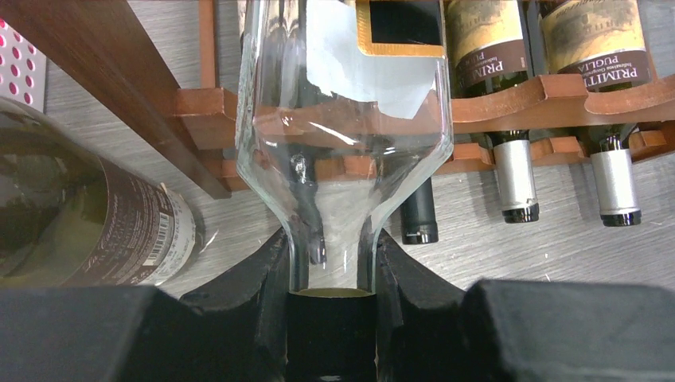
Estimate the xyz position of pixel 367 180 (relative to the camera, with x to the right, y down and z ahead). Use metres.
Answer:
(0.009, -0.004, 0.098)

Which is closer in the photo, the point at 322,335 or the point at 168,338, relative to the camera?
the point at 168,338

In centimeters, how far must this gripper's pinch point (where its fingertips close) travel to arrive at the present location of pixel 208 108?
8.0

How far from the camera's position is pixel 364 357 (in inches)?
3.77

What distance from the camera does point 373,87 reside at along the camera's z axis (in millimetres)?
94

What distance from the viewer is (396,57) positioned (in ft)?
0.312

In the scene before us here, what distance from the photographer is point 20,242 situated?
105mm

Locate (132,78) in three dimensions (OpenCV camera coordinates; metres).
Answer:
(-0.069, -0.039, 0.115)

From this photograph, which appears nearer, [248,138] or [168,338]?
[168,338]

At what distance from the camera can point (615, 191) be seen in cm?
30.3

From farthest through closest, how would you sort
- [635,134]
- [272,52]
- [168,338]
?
[635,134], [272,52], [168,338]

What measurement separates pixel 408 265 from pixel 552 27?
1.097ft

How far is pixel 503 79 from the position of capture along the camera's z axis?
0.898 ft

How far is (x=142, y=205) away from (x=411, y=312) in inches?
5.97

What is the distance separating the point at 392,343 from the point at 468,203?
270mm

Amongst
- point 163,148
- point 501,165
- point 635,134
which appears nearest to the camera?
point 163,148

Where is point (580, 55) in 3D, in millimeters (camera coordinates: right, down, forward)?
(213, -121, 297)

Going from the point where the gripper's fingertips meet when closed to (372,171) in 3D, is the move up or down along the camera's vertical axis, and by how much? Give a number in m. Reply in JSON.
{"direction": "up", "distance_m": 0.024}

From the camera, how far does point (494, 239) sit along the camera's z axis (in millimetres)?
322

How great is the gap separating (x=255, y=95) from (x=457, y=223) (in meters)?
0.268

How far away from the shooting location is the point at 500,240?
0.322 metres

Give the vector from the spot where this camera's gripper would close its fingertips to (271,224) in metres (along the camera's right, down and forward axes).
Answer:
(-0.055, 0.009, 0.150)

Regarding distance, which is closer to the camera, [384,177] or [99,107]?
[384,177]

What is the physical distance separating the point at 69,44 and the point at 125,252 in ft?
0.321

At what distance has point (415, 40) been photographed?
0.317 feet

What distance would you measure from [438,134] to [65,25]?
0.332 ft

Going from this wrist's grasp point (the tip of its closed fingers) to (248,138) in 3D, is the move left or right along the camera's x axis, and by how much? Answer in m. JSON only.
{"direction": "left", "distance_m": 0.023}
